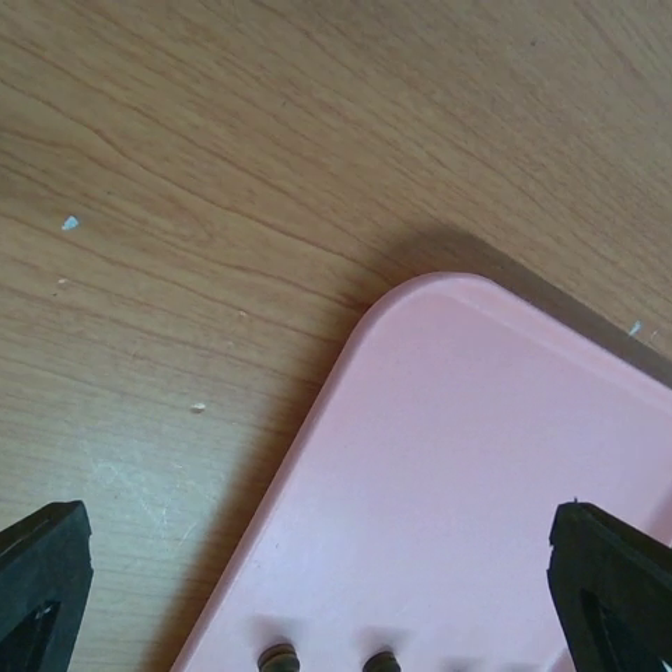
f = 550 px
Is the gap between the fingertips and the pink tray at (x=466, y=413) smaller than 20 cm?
yes
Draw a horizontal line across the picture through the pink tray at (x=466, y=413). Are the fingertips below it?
yes
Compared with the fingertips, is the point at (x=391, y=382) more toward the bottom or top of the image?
top
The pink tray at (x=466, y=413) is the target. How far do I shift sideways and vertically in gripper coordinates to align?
right: 5.4 cm, down: 3.8 cm
